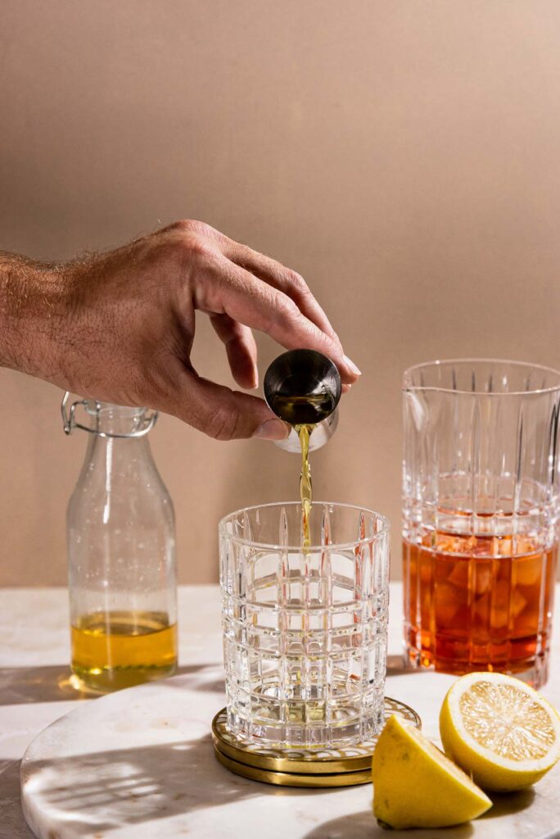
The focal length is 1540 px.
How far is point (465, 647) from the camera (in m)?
0.899
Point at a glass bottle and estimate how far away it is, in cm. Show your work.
Location: (119, 555)
Opposite edges: (115, 406), (125, 686)
Apparent span = √((125 − 115)² + (686 − 406)²) = 280 px
Actual span ≈ 16.5 cm
Depth = focal length × actual span ÷ apparent span = 1540 × 16.5 ÷ 280 = 90.8 cm
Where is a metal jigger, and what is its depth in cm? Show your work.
Location: (304, 395)
Opposite edges: (295, 350), (313, 450)
Apparent span = √((313 − 295)² + (450 − 350)²) = 102 px
Actual span ≈ 5.0 cm
Depth = focal length × actual span ÷ apparent span = 1540 × 5.0 ÷ 102 = 75.5 cm
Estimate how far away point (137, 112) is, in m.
1.054
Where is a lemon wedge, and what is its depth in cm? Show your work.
Location: (420, 782)
Opposite edges: (376, 746), (468, 820)
Apparent span = √((468 − 376)² + (820 − 746)²) = 118 px
Actual span ≈ 5.4 cm
Depth = focal length × actual span ÷ apparent span = 1540 × 5.4 ÷ 118 = 70.5 cm
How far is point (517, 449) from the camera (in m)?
0.890
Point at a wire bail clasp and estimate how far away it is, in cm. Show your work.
Location: (75, 424)
Opposite edges: (60, 412), (151, 429)
Apparent span = √((151 − 60)² + (429 − 412)²) = 93 px
Actual span ≈ 5.4 cm
Depth = focal length × actual span ÷ apparent span = 1540 × 5.4 ÷ 93 = 89.4 cm
